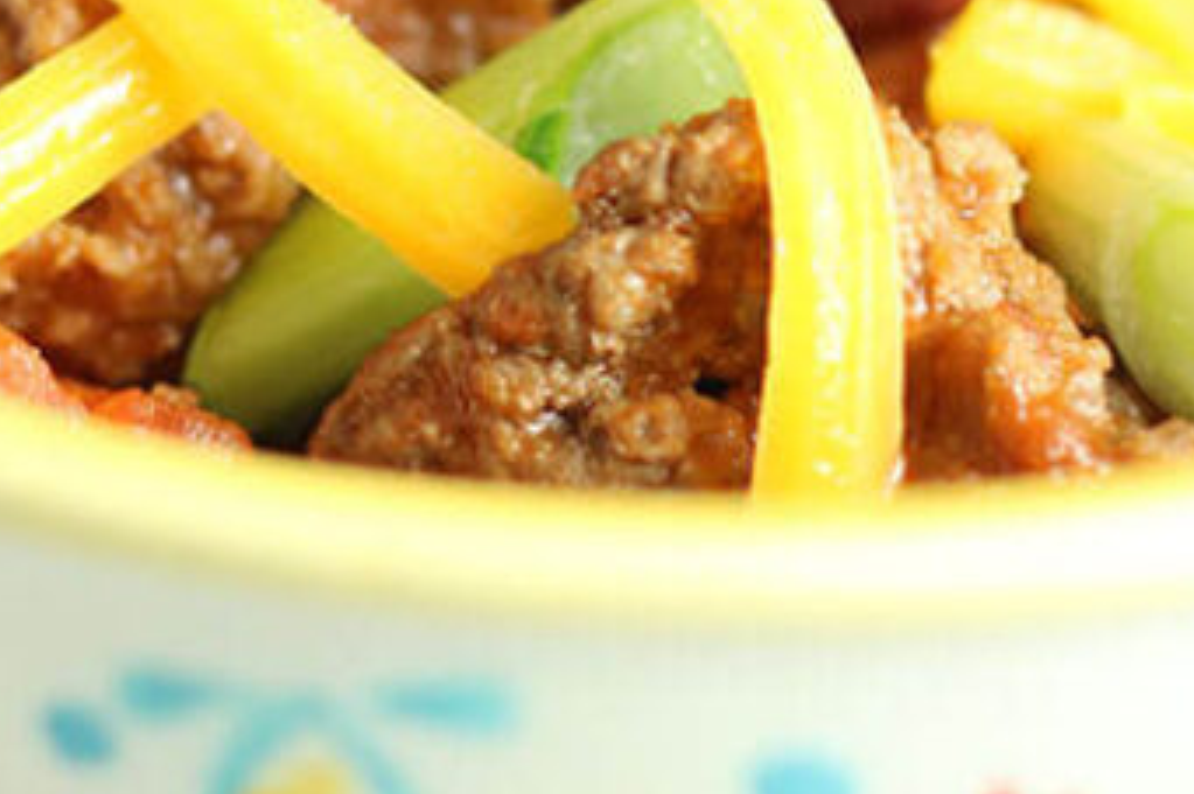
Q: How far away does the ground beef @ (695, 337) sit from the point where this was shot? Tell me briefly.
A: 29 cm, roughly.
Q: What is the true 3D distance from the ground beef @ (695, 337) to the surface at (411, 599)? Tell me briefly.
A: Straight line: 4 cm.
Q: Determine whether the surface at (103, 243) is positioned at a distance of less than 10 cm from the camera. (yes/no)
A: no
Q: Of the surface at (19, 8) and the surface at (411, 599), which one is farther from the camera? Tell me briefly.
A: The surface at (19, 8) is the more distant one.
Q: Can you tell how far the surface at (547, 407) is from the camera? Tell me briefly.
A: It's 29 cm away.
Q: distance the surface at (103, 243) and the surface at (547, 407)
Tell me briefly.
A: About 3 cm, straight-line.
